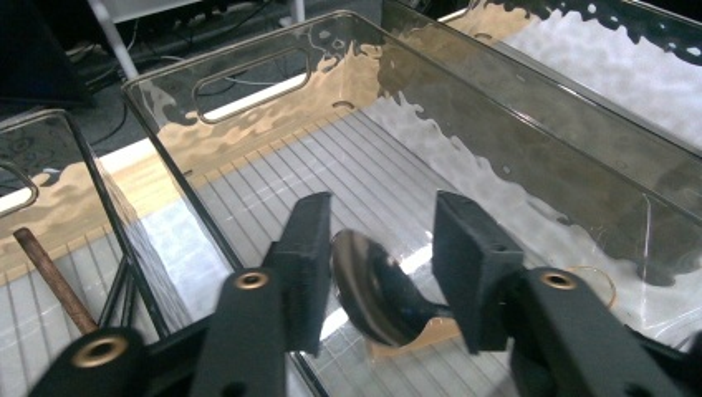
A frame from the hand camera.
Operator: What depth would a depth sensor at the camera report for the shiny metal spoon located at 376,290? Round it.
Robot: around 0.11 m
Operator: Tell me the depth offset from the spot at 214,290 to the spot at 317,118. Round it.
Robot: around 0.09 m
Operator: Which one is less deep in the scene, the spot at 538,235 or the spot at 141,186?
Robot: the spot at 538,235
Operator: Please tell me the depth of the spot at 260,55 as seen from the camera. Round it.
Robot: around 0.23 m
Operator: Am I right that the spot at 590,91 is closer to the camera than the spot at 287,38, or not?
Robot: no
